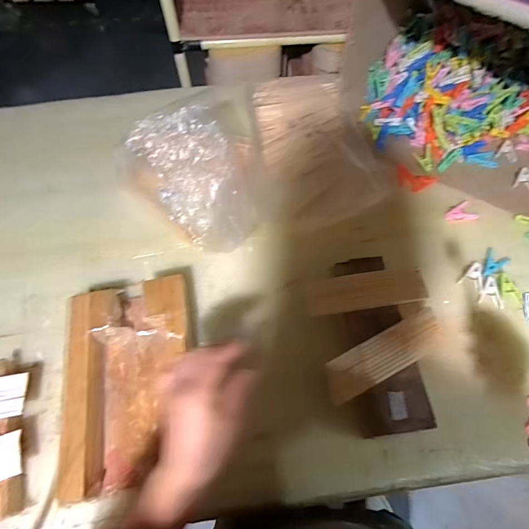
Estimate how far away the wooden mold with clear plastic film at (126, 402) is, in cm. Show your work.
Edge pixels: (123, 288), (110, 492)
True size ≈ 29.1 cm
Size in pixels = √((123 − 110)² + (492 − 288)²) = 204 px
Focal length ≈ 360 px
Depth = focal length × true size / size in pixels = 360 × 29.1 / 204 = 51.4 cm
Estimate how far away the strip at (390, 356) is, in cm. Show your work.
Edge pixels: (328, 386), (439, 323)
True size ≈ 17.2 cm
Size in pixels = √((439 − 328)² + (386 − 323)²) = 128 px
Depth = focal length × true size / size in pixels = 360 × 17.2 / 128 = 48.4 cm
